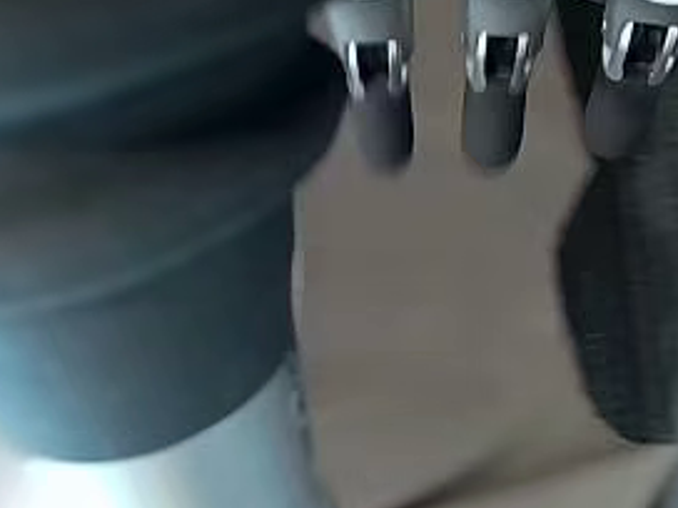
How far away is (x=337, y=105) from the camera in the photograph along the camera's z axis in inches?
3.26

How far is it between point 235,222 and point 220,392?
0.109ft

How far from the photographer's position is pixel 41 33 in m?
0.060

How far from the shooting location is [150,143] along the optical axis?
0.242 ft

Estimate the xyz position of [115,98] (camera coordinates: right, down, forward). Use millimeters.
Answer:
(-18, -13, 66)

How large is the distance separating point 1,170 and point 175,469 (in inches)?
2.21

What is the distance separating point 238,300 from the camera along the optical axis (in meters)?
0.100

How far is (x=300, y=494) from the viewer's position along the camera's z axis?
0.160 meters

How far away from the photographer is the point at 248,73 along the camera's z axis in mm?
72

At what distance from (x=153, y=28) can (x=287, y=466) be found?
0.319 feet

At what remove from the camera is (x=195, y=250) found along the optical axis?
82mm

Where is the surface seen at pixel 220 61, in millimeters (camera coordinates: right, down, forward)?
(-10, -17, 68)

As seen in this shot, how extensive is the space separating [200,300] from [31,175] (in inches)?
1.09

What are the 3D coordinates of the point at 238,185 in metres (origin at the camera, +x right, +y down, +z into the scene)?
(-0.010, -0.007, 0.080)

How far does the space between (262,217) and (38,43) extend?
3.9 centimetres

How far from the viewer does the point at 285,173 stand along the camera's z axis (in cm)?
8.2

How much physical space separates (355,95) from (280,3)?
3.75 inches

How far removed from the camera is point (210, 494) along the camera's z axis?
118 mm
